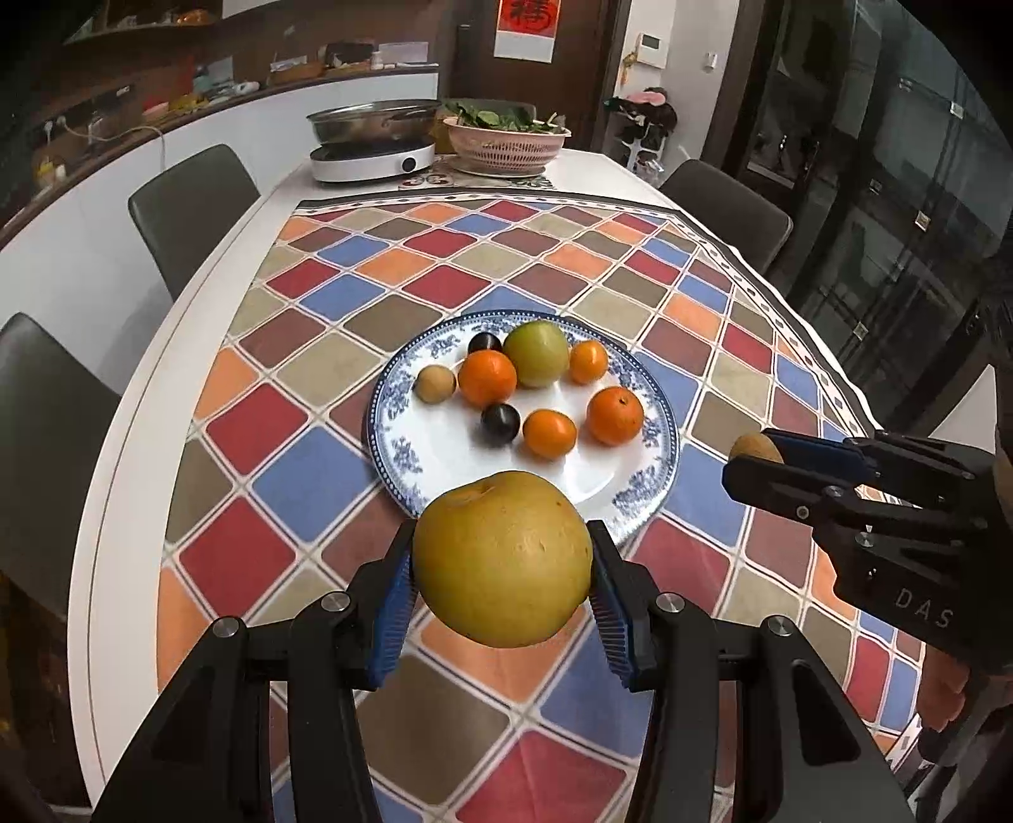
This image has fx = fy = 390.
Q: Any idea how wide the small brown round fruit at pixel (434, 384) is?
A: 2.9 cm.
Q: Give the depth of the small brown round fruit at pixel (434, 384) relative to the camera.
[A] 13.3 cm
[B] 6.8 cm
[C] 3.5 cm
[D] 26.1 cm
A: D
Q: Range to the large yellow pear at pixel (501, 549)?
[A] 22.3 cm
[B] 8.5 cm
[C] 5.2 cm
[D] 13.7 cm
A: B
